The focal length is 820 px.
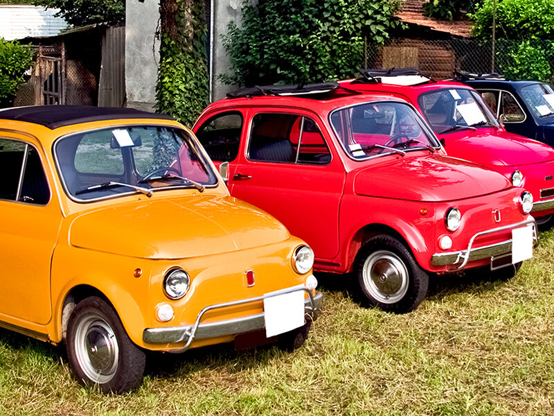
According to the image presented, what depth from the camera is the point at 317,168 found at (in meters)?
7.02

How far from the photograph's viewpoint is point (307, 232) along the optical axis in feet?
23.0

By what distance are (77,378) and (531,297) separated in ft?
12.7

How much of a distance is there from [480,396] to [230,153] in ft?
11.7

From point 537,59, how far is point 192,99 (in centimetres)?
728

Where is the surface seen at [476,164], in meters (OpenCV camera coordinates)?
(1.77, -0.38, 7.32)

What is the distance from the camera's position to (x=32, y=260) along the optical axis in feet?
17.1

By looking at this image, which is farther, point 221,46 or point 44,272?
point 221,46

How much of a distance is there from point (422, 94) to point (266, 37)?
7.91 m

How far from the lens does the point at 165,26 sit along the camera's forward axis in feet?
37.0

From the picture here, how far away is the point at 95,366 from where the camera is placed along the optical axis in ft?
16.3

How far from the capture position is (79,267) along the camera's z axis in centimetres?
491

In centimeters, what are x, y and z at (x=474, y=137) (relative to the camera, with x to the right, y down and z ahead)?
(210, -74, 873)

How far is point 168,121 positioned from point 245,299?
179 cm

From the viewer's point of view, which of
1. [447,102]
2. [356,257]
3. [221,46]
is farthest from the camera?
[221,46]

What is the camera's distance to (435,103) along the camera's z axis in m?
8.92

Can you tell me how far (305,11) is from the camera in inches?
603

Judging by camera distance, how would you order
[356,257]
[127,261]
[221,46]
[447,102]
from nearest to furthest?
[127,261] → [356,257] → [447,102] → [221,46]

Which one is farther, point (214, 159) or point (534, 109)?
point (534, 109)

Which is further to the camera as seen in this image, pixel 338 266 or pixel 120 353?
pixel 338 266

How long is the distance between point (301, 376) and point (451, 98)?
4.72 metres

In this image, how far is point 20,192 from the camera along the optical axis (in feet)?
18.0

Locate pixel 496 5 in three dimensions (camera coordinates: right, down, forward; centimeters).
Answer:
(456, -422, 1716)
